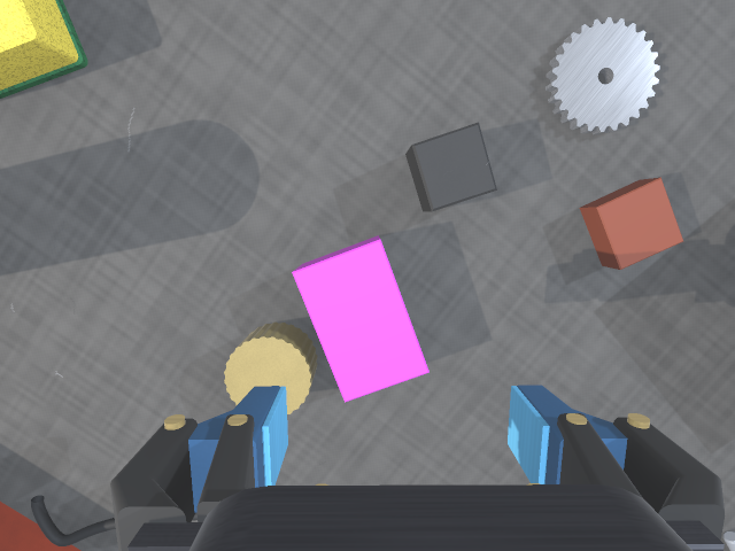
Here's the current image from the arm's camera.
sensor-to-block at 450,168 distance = 18.4 cm.
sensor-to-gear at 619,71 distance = 20.1 cm.
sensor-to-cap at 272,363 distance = 20.3 cm.
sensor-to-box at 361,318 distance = 19.3 cm.
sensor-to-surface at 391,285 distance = 19.0 cm.
